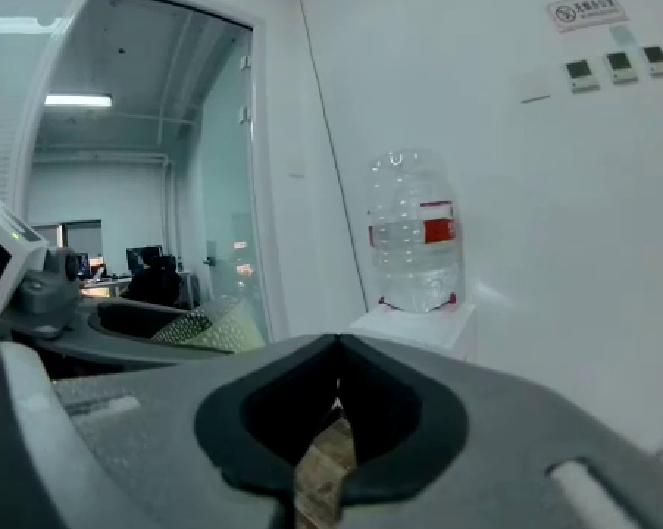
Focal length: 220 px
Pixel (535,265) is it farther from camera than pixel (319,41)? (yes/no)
No.

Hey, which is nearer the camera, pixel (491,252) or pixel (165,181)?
pixel (491,252)

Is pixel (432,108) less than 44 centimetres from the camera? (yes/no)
No.

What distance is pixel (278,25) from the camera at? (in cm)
86.6

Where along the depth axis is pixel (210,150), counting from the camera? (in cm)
136.6

